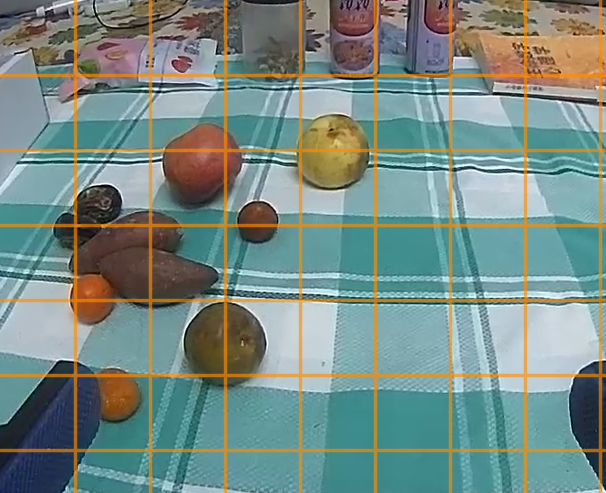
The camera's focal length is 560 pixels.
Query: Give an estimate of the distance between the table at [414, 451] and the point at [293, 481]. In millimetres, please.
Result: approx. 68 millimeters
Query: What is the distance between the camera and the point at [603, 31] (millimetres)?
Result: approx. 1093 millimeters
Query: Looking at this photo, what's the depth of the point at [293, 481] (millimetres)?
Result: approx. 279 millimeters
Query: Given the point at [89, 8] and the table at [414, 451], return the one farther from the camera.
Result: the point at [89, 8]
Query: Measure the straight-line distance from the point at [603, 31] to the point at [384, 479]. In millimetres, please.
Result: approx. 1219 millimeters
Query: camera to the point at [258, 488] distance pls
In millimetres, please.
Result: approx. 276 millimeters
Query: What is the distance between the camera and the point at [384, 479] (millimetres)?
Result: approx. 276 millimeters
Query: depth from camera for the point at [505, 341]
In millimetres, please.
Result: approx. 344 millimeters
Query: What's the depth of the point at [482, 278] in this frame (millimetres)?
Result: approx. 391 millimeters
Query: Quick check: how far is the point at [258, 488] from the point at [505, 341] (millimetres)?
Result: approx. 181 millimeters
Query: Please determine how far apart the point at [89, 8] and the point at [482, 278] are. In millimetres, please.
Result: approx. 1309 millimeters
